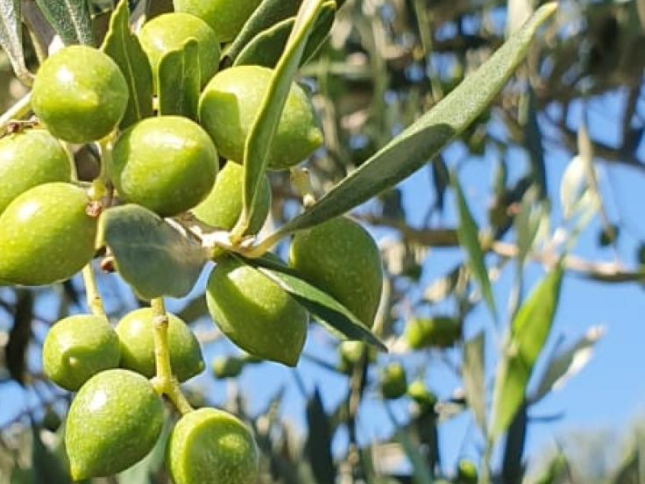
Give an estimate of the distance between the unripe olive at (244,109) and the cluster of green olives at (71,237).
3.3cm
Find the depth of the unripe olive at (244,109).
35.9cm
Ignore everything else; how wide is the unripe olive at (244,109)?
1.5cm
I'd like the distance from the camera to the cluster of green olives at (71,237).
35.0cm
